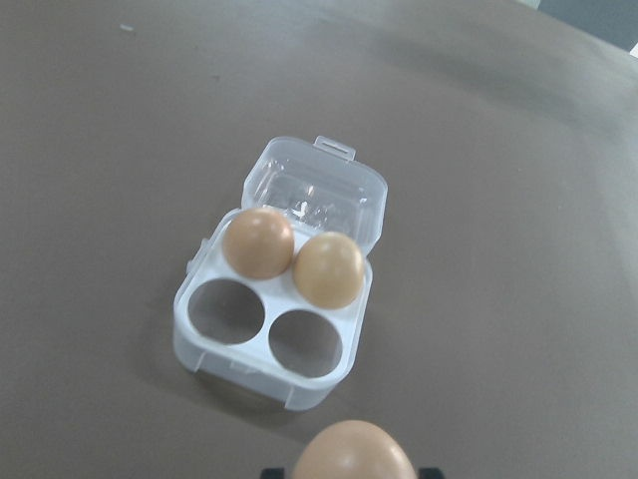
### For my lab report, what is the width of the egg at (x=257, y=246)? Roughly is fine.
Approx. 0.04 meters

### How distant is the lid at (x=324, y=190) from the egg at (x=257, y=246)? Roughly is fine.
Approx. 0.14 meters

